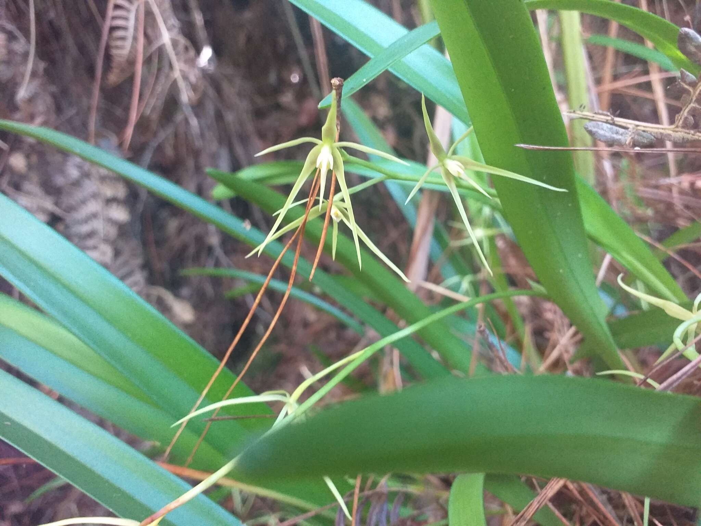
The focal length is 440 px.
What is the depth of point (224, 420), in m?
0.20
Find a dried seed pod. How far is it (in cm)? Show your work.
Pixel: (618, 135)
Edges: (584, 127), (654, 141)
Apparent size = √((654 − 584)² + (141 − 127)²) = 71 px
Actual size ≈ 2.6 cm
Distance from the camera = focal length × actual size ÷ apparent size = 440 × 2.6 ÷ 71 = 16.1 cm
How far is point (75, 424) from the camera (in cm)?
16.0
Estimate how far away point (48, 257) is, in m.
0.18
